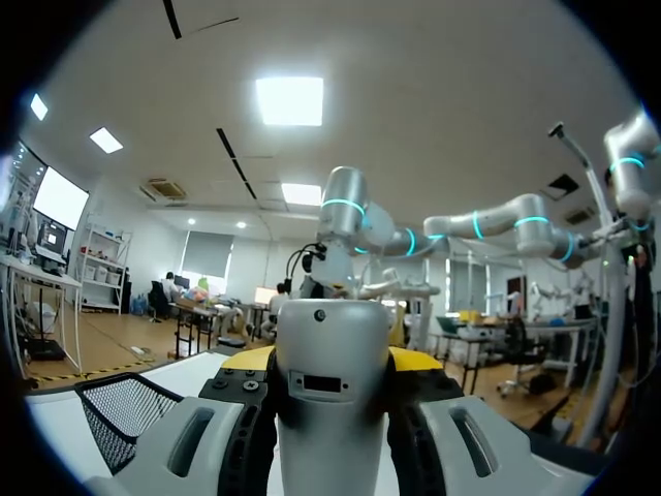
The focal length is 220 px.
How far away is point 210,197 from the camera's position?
3536mm

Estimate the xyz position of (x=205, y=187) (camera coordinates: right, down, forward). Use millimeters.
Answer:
(-2254, -1178, 3161)

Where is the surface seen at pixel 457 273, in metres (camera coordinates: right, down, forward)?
(2.959, 0.427, 4.764)

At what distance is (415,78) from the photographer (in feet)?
4.13

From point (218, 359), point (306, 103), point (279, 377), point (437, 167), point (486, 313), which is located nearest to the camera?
point (279, 377)

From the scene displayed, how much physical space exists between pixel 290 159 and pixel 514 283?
5.70 m

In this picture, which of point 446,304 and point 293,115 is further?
point 446,304

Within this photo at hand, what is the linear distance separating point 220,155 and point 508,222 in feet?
9.97

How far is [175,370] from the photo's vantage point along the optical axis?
0.32 m

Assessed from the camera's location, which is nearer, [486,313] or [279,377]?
[279,377]

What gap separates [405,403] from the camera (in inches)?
2.32

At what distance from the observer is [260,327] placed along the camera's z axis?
4229 mm

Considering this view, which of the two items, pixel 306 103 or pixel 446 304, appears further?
pixel 446 304

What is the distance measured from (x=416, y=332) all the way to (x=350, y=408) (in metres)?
2.34

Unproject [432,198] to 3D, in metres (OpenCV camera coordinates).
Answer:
(1.481, -0.875, 3.058)

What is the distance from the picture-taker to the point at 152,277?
3798 millimetres

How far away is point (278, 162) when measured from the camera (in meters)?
2.60

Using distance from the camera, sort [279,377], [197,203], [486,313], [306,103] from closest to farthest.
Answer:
[279,377], [306,103], [197,203], [486,313]

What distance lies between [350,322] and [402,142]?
245.4 centimetres

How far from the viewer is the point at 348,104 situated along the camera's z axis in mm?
1674

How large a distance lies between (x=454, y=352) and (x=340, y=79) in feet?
13.98

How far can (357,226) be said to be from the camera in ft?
1.58

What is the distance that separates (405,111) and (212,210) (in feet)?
12.55
